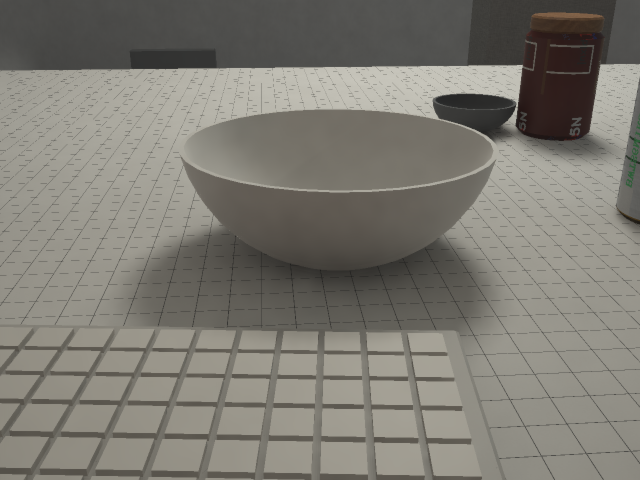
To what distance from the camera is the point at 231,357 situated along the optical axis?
0.294 metres

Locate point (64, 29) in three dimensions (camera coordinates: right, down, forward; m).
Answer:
(-1.700, -1.401, 4.455)

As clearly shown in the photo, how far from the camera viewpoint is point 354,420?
0.250 m

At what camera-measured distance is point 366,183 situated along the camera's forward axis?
0.499 meters

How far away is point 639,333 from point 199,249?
263 mm

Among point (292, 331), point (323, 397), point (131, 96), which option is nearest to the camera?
point (323, 397)

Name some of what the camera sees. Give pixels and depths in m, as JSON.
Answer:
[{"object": "bowl", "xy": [474, 116], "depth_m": 0.696}]

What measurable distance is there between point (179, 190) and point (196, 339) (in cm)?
26.0

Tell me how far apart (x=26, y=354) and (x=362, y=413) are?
0.490 ft

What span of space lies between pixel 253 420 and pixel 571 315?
194 mm

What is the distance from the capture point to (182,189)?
1.800 ft

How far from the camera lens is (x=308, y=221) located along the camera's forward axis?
0.344m

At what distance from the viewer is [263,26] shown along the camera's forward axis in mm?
3934

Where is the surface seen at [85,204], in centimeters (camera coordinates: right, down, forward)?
(-18.0, -2.7, 51.5)

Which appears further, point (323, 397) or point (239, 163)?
point (239, 163)

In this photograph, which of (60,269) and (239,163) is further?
(239,163)

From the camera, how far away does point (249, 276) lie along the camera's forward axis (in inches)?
15.76

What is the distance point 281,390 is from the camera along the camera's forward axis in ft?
0.877
